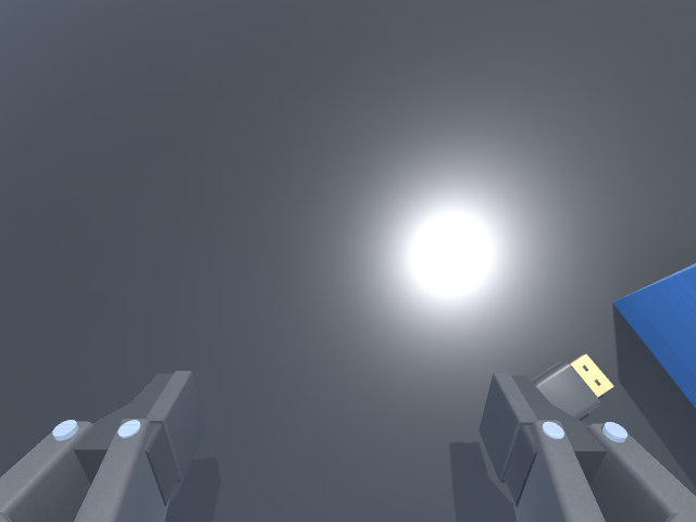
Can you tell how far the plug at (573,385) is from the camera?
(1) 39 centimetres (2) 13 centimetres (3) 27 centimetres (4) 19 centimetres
2
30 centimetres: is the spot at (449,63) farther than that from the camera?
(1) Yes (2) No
2
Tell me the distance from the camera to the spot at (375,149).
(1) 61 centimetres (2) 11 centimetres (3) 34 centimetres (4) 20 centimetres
4
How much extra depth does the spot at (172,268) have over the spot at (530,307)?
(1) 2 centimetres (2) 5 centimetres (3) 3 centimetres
3
